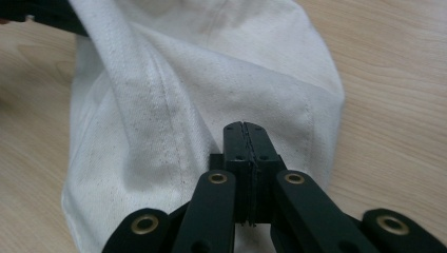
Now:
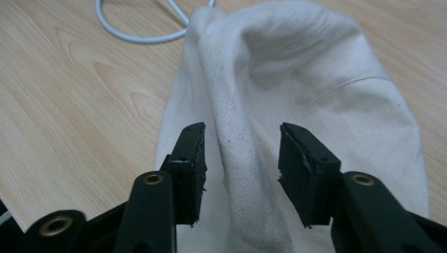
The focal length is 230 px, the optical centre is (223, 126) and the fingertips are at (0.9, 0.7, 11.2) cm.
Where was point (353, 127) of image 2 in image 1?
[254, 32]
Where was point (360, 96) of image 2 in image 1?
[245, 2]
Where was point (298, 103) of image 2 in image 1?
[200, 32]
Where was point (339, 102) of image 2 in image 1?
[233, 16]
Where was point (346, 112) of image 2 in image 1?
[243, 23]
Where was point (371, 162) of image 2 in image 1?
[277, 50]
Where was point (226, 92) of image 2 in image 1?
out of view
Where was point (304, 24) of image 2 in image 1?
out of view
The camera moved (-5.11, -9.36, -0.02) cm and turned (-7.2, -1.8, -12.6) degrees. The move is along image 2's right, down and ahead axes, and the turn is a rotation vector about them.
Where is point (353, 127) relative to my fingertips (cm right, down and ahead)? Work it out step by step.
Same point in image 1: (254, 32)
Lens distortion: small
Corrected for the turn = (254, 32) rotated by (7.2, 1.8, 12.6) degrees = (288, 6)
Parallax in y = 6 - 127 = -121 px
Pixels from centre = 6 - 126 = -120 px
Depth = (focal length * move down - pixels from centre * move ahead) / parallax = (230 * (-9.36) - (-120) * (-0.02)) / (-121) = (-2152.8 - 2.4) / (-121) = -2155.2 / (-121) = 17.8 cm
Right of the camera = (x - centre x) * depth / focal length = (353 - 223) * 17.8 / 230 = 10.1 cm
Down from the camera = (y - centre y) * depth / focal length = (127 - 126) * 17.8 / 230 = 0.1 cm
Offset = (right, down, depth) - fingertips = (10.1, 0.1, 17.8) - (0.9, 0.7, 11.2) = (9.2, -0.6, 6.6) cm
Between the fingers? no
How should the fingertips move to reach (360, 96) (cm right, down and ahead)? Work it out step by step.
Same point in image 1: (245, 2)
Lens distortion: small
Corrected for the turn = (245, 2) rotated by (7.2, 1.8, 12.6) degrees = (287, -29)
Parallax in y = -29 - 96 = -125 px
Pixels from centre = -29 - 126 = -155 px
Depth = (focal length * move down - pixels from centre * move ahead) / parallax = (230 * (-9.36) - (-155) * (-0.02)) / (-125) = (-2152.8 - 3.1) / (-125) = -2155.9 / (-125) = 17.2 cm
Right of the camera = (x - centre x) * depth / focal length = (360 - 223) * 17.2 / 230 = 10.2 cm
Down from the camera = (y - centre y) * depth / focal length = (96 - 126) * 17.2 / 230 = -2.2 cm
Offset = (right, down, depth) - fingertips = (10.2, -2.2, 17.2) - (0.9, 0.7, 11.2) = (9.3, -2.9, 6.0) cm
Between the fingers? no
